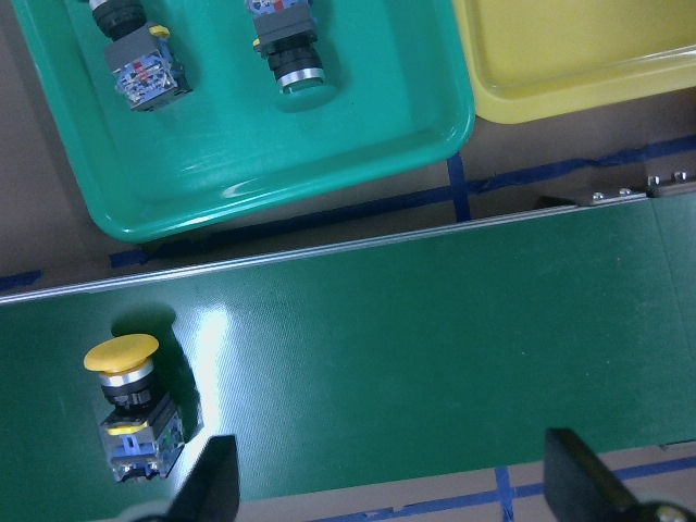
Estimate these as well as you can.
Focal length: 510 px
Query: If the end effector travels 6.2 centimetres straight along where it's pointed, does it stop short of the yellow button at (122, 353)? Answer in JSON.
Result: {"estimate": true}
Query: Which way is the yellow button at (122, 353) from the fingertips, left or right, and how far (cm)? Answer in JSON. Positive means right.
Result: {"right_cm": -13.8}
